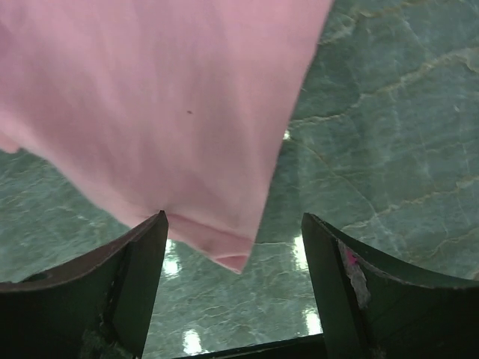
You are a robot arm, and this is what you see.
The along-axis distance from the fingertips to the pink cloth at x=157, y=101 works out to 2 inches.
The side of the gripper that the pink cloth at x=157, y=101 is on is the left.
